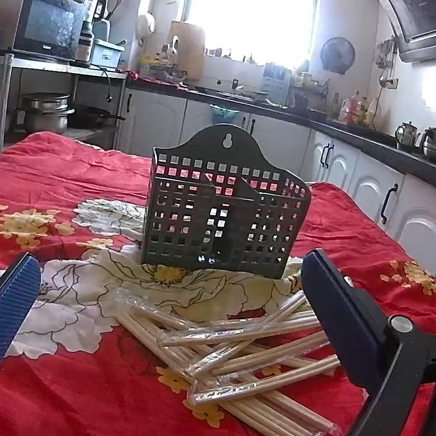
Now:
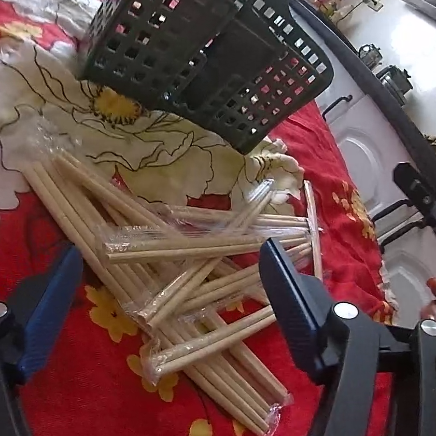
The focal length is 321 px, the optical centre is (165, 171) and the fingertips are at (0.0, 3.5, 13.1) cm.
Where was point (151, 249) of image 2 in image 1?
[191, 337]
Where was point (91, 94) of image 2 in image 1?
[150, 270]
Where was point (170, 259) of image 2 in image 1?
[207, 343]
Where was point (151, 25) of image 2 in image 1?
[171, 218]
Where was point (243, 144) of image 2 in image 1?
[277, 271]
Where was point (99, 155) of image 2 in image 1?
[161, 302]
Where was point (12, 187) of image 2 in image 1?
[108, 324]
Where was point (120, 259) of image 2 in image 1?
[168, 343]
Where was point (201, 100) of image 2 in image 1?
[228, 253]
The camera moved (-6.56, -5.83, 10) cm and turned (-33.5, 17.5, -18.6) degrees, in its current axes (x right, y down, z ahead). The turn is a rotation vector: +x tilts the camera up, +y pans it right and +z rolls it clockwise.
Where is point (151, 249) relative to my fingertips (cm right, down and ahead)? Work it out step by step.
Same point in image 1: (191, 337)
Lens distortion: too large to triangulate
Estimated depth ≈ 14.4 cm
Right of the camera = (x - centre x) × depth / focal length = (151 - 165) × 14.4 / 321 = -0.6 cm
Down from the camera = (y - centre y) × depth / focal length = (249 - 171) × 14.4 / 321 = 3.5 cm
From the fingertips = (right, down, depth) - fingertips = (-0.6, 3.5, 14.4) - (0.0, 3.5, 13.1) = (-0.6, 0.0, 1.3) cm
Between the fingers? maybe
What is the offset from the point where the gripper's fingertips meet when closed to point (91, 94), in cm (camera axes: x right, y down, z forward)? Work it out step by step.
Same point in image 1: (150, 270)
Lens distortion: small
With the camera's turn undone = (150, 270) rotated by (33.5, -17.5, 18.6) degrees = (44, 50)
Disparity in x = 44 - 91 = -47 px
Pixels from centre = 44 - 165 = -121 px
Depth = (focal length × move right - pixels from centre × move ahead) / disparity = (321 × (-6.56) - (-121) × 10) / (-47) = (-2105.76 - (-1210)) / (-47) = -895.76 / (-47) = 19.1 cm
Right of the camera ≈ -4.6 cm
Down from the camera ≈ -4.8 cm
From the fingertips = (right, down, depth) - fingertips = (-4.6, -4.8, 19.1) - (0.0, 3.5, 13.1) = (-4.6, -8.3, 6.0) cm
Between the fingers? no
